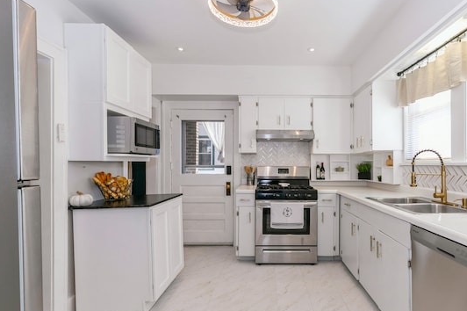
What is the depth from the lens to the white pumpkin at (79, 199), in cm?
214.3
